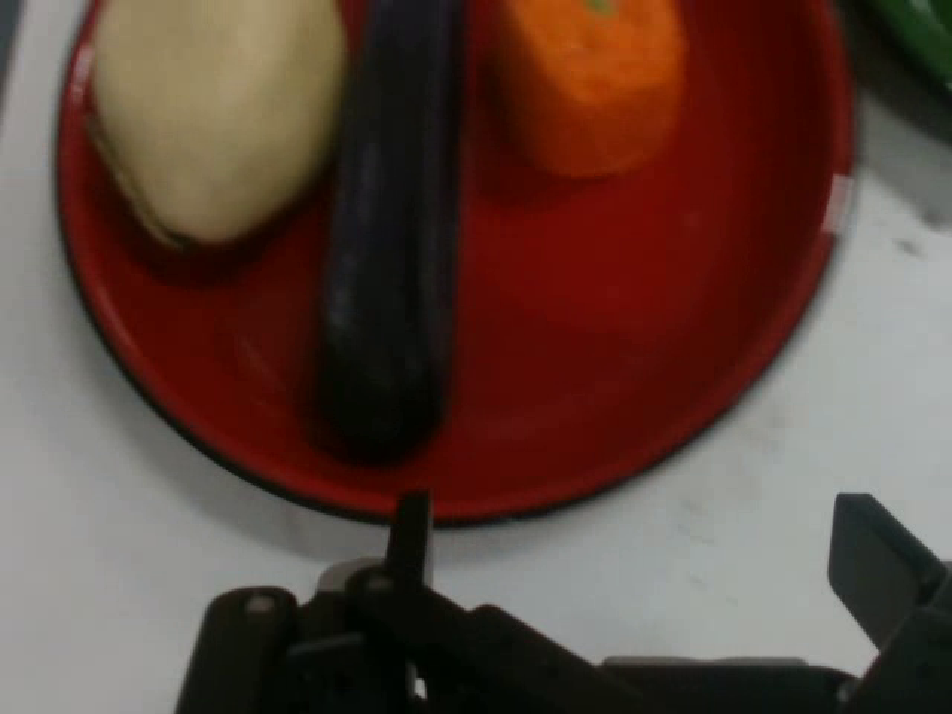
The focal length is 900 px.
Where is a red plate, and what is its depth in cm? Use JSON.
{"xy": [641, 342], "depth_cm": 28.6}
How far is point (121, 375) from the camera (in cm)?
30.8
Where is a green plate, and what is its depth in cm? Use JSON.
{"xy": [915, 24], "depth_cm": 26.5}
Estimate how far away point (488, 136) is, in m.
0.305
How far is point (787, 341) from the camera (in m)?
0.252
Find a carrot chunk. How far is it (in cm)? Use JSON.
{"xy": [594, 75], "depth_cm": 25.7}
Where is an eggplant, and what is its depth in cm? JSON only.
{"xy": [387, 253], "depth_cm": 26.0}
